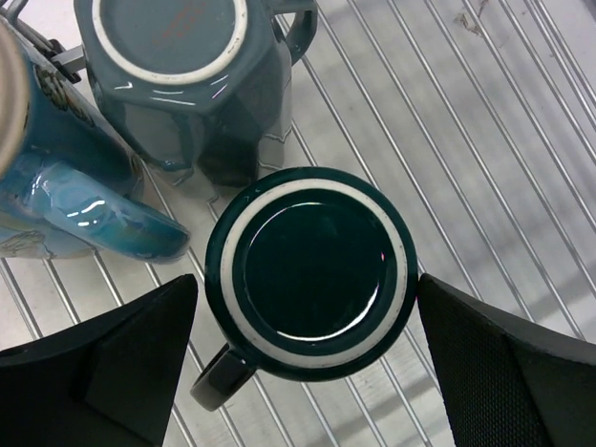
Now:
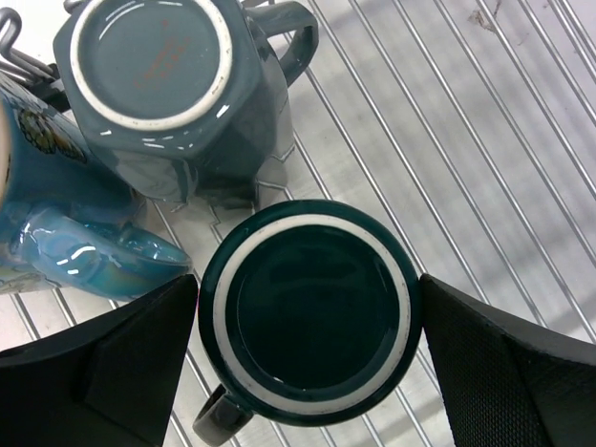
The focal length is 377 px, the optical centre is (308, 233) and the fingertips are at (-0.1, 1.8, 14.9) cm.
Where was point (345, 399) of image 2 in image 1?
[344, 354]
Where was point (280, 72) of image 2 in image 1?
[286, 46]
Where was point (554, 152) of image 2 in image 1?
[533, 146]
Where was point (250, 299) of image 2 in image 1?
[256, 259]
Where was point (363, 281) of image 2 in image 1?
[362, 243]
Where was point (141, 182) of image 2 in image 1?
[150, 142]
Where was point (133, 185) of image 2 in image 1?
[140, 145]
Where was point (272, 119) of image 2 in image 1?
[279, 89]
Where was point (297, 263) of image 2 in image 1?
[300, 225]
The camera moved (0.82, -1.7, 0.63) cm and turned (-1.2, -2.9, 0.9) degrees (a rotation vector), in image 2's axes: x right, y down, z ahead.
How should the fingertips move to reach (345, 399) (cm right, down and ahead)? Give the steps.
In image 1: (344, 354)
Lens distortion: small
Without the rotation = (344, 354) rotated by (1.2, 2.9, -0.9) degrees = (365, 345)
Disparity in y = 345 − 399 = -54 px
Pixels from centre = 345 − 233 = 112 px
Depth = (focal length × move down − pixels from centre × move ahead) ÷ disparity = (377 × (-1.7) − 112 × 0.63) ÷ (-54) = (-640.9 − 70.56) ÷ (-54) = -711.46 ÷ (-54) = 13.2 cm
Right of the camera = (x − centre x) × depth ÷ focal length = (345 − 308) × 13.2 ÷ 377 = 1.3 cm
Down from the camera = (y − centre y) × depth ÷ focal length = (399 − 233) × 13.2 ÷ 377 = 5.8 cm
From the fingertips = (right, down, depth) − fingertips = (1.3, 5.8, 13.2) − (-0.1, 1.8, 14.9) = (1.4, 4.0, -1.7) cm
Between the fingers? maybe
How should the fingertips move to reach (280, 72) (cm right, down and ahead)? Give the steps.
In image 1: (286, 46)
Lens distortion: small
Without the rotation = (286, 46) rotated by (1.2, 2.9, -0.9) degrees = (302, 37)
Disparity in y = 37 − 72 = -35 px
Pixels from centre = 37 − 233 = -196 px
Depth = (focal length × move down − pixels from centre × move ahead) ÷ disparity = (377 × (-1.7) − (-196) × 0.63) ÷ (-35) = (-640.9 − (-123.48)) ÷ (-35) = -517.42 ÷ (-35) = 14.8 cm
Right of the camera = (x − centre x) × depth ÷ focal length = (280 − 308) × 14.8 ÷ 377 = -1.1 cm
Down from the camera = (y − centre y) × depth ÷ focal length = (72 − 233) × 14.8 ÷ 377 = -6.3 cm
From the fingertips = (right, down, depth) − fingertips = (-1.1, -6.3, 14.8) − (-0.1, 1.8, 14.9) = (-1.0, -8.1, -0.1) cm
Between the fingers? no
